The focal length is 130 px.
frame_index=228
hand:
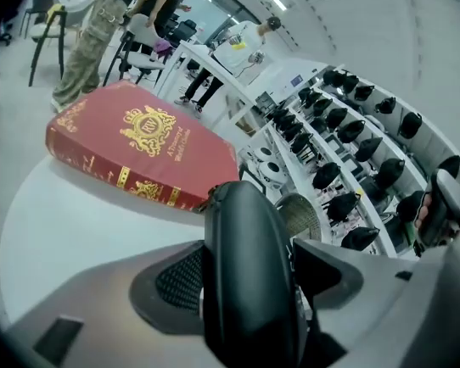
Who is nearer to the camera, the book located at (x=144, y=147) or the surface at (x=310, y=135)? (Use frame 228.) the book located at (x=144, y=147)
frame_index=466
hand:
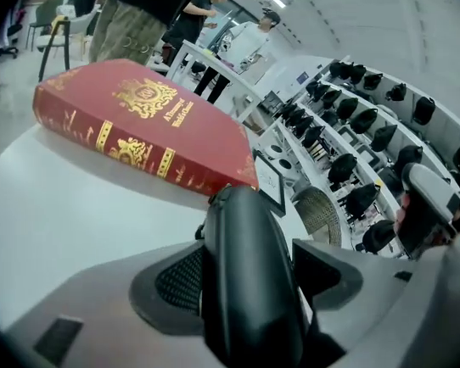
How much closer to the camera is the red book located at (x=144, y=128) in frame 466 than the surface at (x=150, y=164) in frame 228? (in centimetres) 3.5 centimeters
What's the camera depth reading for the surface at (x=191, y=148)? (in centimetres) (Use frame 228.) ~19.8 centimeters
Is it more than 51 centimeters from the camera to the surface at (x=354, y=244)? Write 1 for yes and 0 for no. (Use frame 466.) 1
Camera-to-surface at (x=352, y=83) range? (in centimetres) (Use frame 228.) ~71.8 centimeters
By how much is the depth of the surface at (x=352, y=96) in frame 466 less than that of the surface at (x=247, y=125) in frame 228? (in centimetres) 206.5 centimeters
